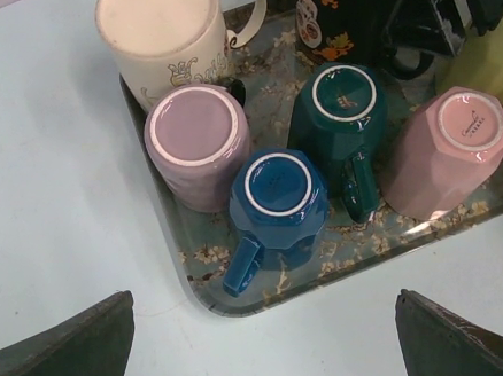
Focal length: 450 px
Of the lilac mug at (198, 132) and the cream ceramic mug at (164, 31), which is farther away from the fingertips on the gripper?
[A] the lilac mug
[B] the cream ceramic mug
[B] the cream ceramic mug
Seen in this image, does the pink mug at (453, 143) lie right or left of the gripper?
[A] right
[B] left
[A] right
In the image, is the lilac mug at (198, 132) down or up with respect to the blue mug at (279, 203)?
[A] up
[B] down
[A] up
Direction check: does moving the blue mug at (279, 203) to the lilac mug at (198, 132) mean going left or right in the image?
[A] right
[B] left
[B] left
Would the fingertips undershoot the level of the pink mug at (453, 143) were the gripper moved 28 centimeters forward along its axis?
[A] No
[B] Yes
[A] No
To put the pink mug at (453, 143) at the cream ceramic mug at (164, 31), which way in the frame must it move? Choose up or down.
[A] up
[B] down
[A] up
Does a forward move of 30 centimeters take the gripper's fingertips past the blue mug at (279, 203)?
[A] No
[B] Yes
[B] Yes
